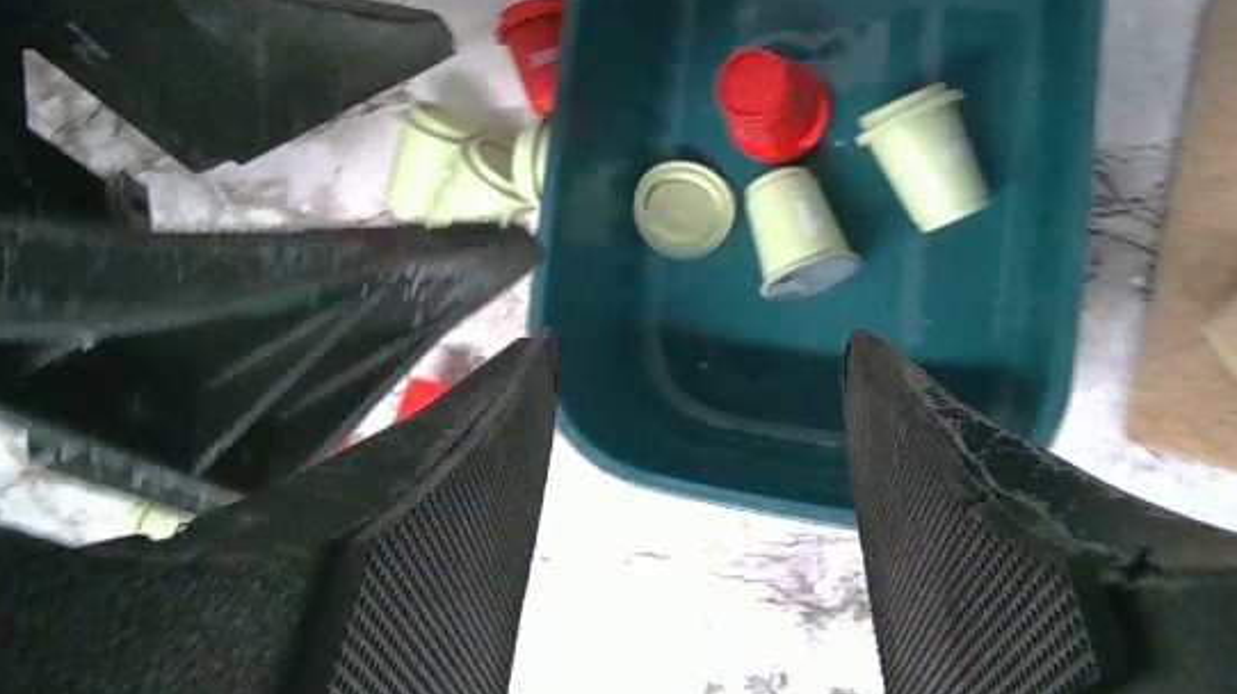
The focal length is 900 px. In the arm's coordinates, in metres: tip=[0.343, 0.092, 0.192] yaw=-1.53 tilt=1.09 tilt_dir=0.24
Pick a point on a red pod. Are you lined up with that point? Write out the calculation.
Red pod: pixel (770, 97)
Going straight down, the gripper lands at: (877, 386)
Offset right in the image ≈ -0.022 m
Offset up in the image ≈ 0.091 m
Image right, in the arm's axes = (cos(yaw), sin(yaw)) = (cos(-1.53), sin(-1.53)) = (0.041, -0.999)
Image up, in the arm's axes = (-sin(yaw), cos(yaw)) = (0.999, 0.041)
Move = offset right * image right + offset up * image up = -0.022 * (0.041, -0.999) + 0.091 * (0.999, 0.041) = (0.090, 0.026) m
Target = tip + move = (0.343, 0.092) + (0.090, 0.026) = (0.433, 0.118) m
Length of the move = sqrt(0.090^2 + 0.026^2) = 0.094 m
Lined up (within 0.02 m)? 0.094 >= 0.02, so no
